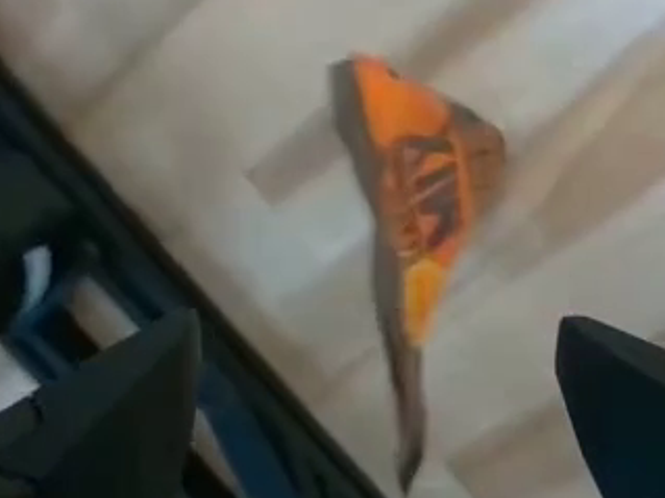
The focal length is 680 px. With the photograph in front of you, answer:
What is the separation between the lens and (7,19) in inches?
9.41

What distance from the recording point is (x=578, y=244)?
0.226 meters

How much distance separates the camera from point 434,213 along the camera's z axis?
0.180 m

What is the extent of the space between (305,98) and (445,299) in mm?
86

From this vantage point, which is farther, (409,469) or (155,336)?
(409,469)

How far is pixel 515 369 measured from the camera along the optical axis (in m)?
0.246

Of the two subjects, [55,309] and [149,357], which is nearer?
[149,357]

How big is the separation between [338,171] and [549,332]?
0.093 meters

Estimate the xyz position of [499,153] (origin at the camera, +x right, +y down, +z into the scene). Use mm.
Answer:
(53, -31, 216)

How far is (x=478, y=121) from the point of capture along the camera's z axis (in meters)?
0.205

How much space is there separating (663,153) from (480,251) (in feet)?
0.213

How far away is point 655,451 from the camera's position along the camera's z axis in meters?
0.083

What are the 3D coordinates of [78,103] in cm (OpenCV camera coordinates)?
(-9.4, -5.4, 24.4)

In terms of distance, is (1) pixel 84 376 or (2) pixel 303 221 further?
(2) pixel 303 221

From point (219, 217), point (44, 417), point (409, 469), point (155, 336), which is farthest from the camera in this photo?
point (409, 469)

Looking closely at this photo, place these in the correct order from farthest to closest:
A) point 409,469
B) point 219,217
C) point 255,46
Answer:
point 409,469 → point 219,217 → point 255,46

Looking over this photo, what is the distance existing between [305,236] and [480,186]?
68mm

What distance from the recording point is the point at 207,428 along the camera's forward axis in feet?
0.855

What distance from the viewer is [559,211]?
0.734ft

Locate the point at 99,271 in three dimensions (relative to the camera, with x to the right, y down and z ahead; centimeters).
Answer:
(-8.4, 0.8, 24.2)

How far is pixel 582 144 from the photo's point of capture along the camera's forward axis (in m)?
0.215

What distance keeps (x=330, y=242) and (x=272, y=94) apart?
0.056 meters

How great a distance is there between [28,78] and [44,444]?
0.215m
